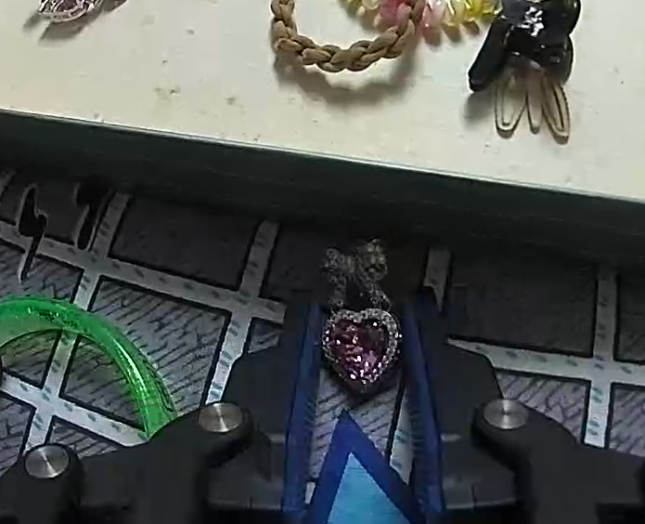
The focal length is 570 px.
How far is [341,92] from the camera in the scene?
0.501 ft

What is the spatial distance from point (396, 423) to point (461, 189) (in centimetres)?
5.3

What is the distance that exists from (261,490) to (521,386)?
7.2cm

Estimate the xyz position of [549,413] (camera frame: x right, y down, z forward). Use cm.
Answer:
(5.0, 3.6, 11.9)

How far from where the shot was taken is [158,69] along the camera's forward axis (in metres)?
0.162

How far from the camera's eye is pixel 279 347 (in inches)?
4.09

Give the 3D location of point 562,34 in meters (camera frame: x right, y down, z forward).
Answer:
(0.064, -0.059, 0.134)

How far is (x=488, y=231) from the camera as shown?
0.122 meters

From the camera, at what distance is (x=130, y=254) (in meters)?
0.143

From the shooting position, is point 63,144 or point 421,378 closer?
point 421,378

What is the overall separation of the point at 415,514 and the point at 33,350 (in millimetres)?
100

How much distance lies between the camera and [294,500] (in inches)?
2.98

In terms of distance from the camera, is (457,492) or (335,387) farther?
(335,387)

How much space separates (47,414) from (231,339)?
5.2 cm

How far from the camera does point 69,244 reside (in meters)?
0.145

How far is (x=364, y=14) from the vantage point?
161 mm

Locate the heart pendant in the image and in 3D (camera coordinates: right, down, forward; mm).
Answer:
(362, 339), at (9, 17, 127)

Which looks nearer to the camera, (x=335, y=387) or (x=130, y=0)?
(x=335, y=387)
